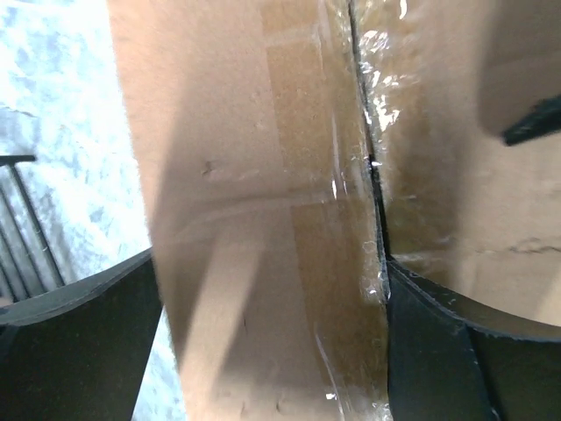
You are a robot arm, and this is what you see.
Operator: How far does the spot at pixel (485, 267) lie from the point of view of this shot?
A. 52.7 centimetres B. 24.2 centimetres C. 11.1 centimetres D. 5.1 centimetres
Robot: C
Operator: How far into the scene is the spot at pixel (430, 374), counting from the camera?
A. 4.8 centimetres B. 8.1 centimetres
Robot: B
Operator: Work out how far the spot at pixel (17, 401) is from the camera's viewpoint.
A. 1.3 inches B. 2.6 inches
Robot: B
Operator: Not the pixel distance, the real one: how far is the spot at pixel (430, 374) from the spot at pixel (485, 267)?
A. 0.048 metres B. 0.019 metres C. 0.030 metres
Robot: A
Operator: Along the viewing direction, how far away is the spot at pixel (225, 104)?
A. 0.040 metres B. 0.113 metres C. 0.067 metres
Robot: B
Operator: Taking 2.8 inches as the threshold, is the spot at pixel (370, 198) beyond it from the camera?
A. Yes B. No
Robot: A
